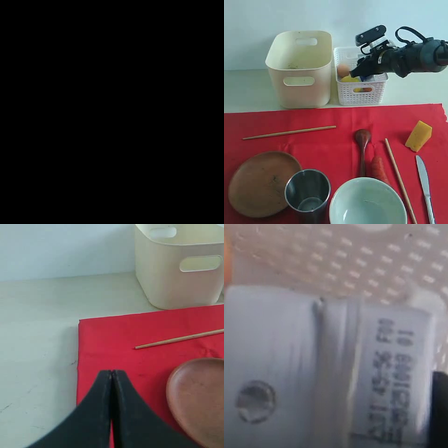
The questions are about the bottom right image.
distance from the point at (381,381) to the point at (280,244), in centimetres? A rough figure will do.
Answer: roughly 14 centimetres
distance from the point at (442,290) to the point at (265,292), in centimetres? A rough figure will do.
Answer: roughly 12 centimetres
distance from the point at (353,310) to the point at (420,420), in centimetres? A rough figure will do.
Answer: roughly 2 centimetres
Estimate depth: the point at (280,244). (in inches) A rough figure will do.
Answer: roughly 9 inches
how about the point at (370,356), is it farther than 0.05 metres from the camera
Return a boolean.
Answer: true
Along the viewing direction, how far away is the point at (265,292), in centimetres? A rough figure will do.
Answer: roughly 10 centimetres
